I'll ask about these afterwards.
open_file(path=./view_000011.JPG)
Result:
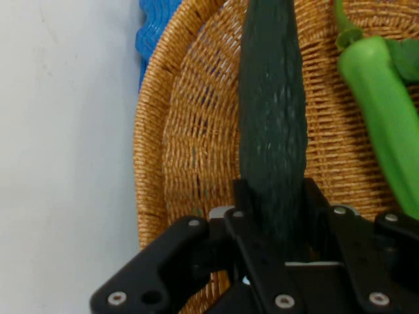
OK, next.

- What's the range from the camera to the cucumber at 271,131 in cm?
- 17.4 cm.
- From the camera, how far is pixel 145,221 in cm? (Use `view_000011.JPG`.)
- 23.0 cm.
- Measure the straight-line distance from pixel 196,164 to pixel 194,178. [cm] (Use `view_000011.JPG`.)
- 1.0 cm.
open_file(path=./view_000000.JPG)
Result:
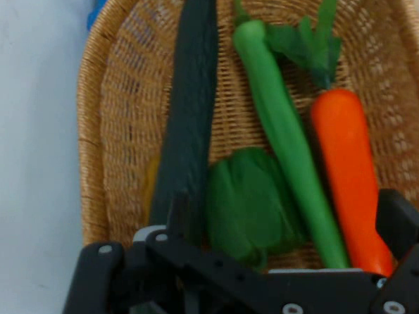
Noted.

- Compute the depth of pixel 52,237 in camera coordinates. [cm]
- 49.4 cm.
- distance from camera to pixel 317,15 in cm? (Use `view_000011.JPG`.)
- 28.3 cm.
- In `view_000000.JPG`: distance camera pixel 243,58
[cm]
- 35.8 cm.
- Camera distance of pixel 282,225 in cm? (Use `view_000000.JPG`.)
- 28.4 cm.
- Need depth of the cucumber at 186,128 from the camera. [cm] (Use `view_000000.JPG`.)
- 29.8 cm.
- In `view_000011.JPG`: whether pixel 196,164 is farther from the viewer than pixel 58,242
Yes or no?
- No.
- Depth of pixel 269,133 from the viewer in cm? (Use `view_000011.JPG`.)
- 17.4 cm.
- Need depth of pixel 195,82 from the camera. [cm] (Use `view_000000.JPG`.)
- 30.8 cm.
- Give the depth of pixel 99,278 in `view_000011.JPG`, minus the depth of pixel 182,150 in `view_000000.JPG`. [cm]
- 10.1 cm.
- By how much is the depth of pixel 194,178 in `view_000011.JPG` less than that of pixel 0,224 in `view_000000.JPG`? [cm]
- 15.8 cm.
